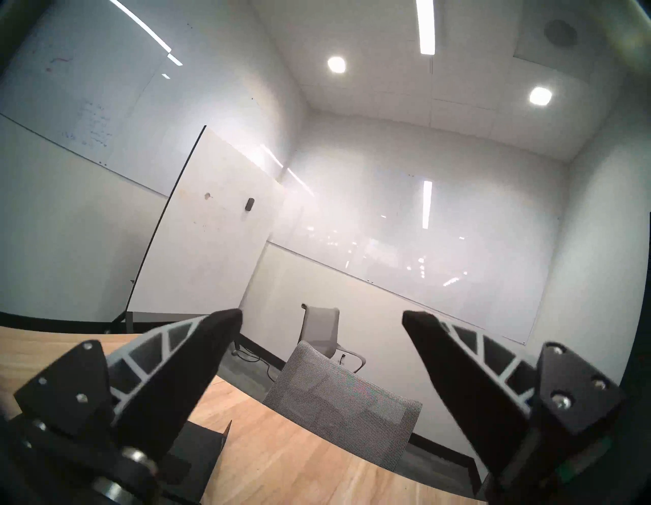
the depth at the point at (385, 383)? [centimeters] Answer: roughly 212.8 cm
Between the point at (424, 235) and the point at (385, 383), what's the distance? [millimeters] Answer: roughly 1424 mm
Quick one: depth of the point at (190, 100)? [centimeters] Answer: roughly 177.4 cm
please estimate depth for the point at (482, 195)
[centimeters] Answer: roughly 221.6 cm
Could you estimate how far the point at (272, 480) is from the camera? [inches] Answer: roughly 16.3 in
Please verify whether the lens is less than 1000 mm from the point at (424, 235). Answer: no
